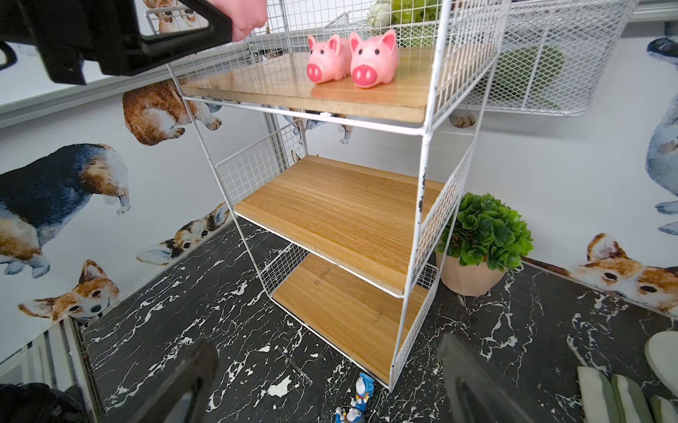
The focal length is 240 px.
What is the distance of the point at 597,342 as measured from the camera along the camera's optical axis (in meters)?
0.39

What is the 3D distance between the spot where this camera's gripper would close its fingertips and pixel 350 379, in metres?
0.38

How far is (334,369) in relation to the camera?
1.378ft

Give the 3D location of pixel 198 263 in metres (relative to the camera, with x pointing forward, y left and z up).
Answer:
(0.660, 0.362, -0.128)

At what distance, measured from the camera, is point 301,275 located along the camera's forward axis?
56.4cm

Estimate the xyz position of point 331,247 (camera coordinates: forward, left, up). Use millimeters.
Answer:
(289, -2, -38)

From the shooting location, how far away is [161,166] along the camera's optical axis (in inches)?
25.29

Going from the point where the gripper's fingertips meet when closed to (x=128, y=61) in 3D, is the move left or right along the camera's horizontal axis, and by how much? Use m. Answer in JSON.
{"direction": "left", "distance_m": 0.119}

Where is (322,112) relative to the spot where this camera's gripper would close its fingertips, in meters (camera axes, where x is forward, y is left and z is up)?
(0.083, 0.006, 0.122)

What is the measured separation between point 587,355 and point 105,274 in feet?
3.39

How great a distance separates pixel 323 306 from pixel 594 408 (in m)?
0.42

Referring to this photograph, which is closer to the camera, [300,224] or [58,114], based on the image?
[300,224]

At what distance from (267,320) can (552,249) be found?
23.98 inches

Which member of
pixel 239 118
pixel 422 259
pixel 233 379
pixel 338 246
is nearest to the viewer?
pixel 422 259

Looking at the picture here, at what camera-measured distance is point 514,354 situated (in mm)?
396

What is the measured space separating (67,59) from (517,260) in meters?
0.51

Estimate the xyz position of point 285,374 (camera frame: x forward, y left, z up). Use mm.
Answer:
(425, 77, -269)

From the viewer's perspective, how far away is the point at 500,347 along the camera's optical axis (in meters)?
0.41

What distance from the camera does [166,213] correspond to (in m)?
0.69

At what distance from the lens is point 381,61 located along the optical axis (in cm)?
15.9

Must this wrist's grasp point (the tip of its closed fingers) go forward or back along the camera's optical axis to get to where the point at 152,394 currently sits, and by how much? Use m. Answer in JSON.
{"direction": "back", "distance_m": 0.032}

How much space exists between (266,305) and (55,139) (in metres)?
0.54

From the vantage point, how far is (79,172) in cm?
52.6

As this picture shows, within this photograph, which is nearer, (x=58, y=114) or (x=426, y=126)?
(x=426, y=126)

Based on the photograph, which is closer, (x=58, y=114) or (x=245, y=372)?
(x=245, y=372)

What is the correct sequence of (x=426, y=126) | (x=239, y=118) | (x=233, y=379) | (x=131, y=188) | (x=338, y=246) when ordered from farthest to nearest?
(x=239, y=118) > (x=131, y=188) > (x=233, y=379) > (x=338, y=246) > (x=426, y=126)

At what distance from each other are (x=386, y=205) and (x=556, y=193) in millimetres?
359
